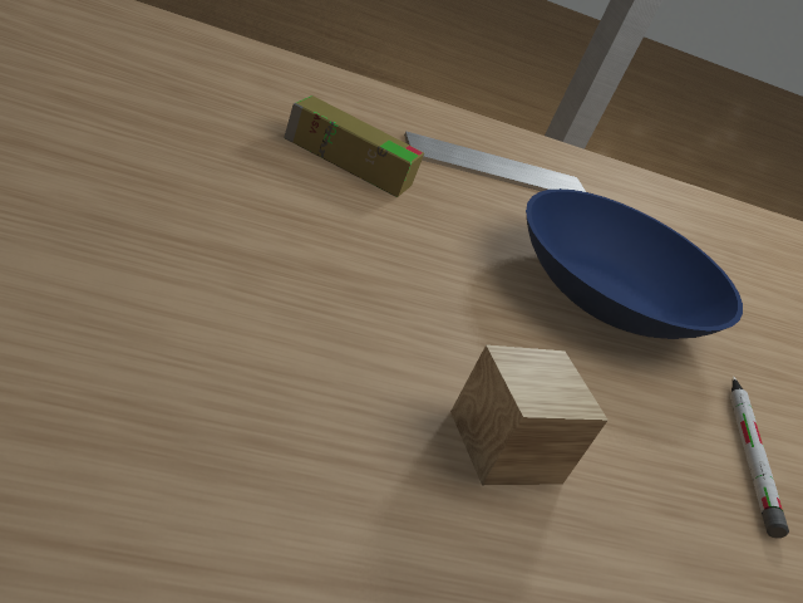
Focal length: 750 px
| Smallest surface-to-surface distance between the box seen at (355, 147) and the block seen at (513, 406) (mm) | 170 |
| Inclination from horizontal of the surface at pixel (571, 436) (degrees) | 90 |
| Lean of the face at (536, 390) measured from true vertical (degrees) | 90 |
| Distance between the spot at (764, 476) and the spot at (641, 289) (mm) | 144 |
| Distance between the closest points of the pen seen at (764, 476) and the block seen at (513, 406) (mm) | 92 |
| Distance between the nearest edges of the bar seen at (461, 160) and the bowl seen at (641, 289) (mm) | 60 |
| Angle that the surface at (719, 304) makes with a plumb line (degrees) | 36 |
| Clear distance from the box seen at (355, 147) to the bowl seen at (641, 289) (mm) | 69 |
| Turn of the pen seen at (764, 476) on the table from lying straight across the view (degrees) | 78 |
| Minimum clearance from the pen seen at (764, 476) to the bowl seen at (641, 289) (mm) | 27 |
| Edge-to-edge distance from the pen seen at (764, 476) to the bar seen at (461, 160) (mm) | 180 |
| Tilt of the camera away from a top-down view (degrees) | 57 |
